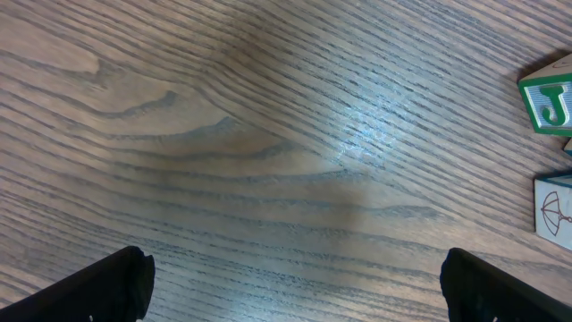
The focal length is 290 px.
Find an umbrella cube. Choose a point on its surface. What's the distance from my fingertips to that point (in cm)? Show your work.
Where the fingertips would meet: pixel (284, 264), depth ≈ 9.5 cm
Umbrella cube: pixel (557, 206), depth ≈ 13.8 cm
Forward = object depth − fingertip depth = 13.8 − 9.5 = 4.3 cm
Right of the fingertips ≈ 13.1 cm
Down from the fingertips ≈ -1.2 cm
Straight-line distance = √(forward² + right² + down²) = √(4.3² + 13.1² + (-1.2)²) = 13.8 cm
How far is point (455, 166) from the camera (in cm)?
14.9
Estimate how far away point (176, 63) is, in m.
0.141
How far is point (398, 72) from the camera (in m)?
0.142
